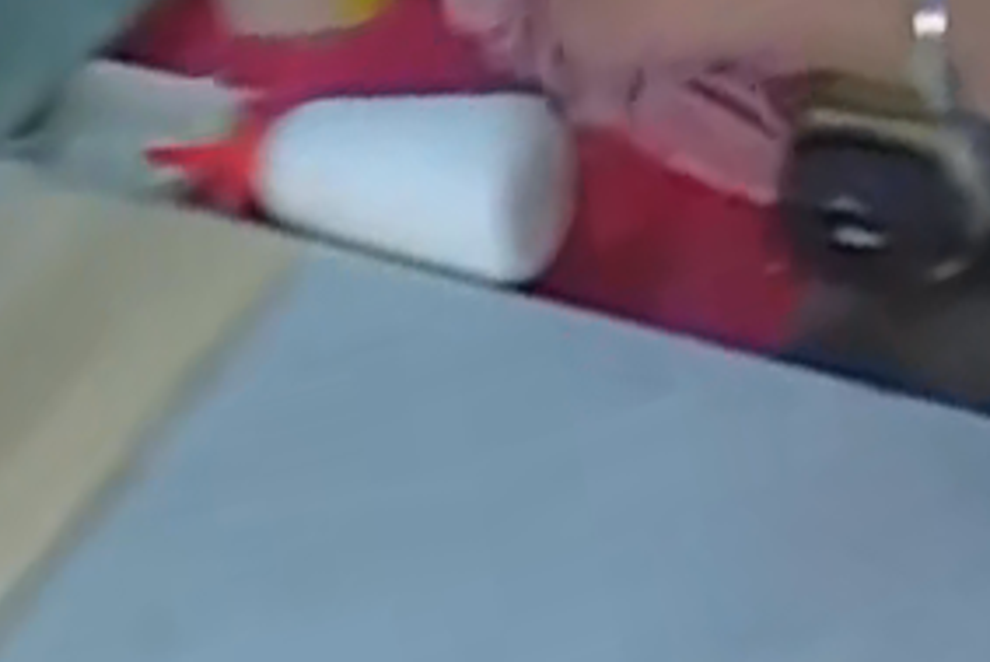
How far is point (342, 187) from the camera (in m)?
0.735
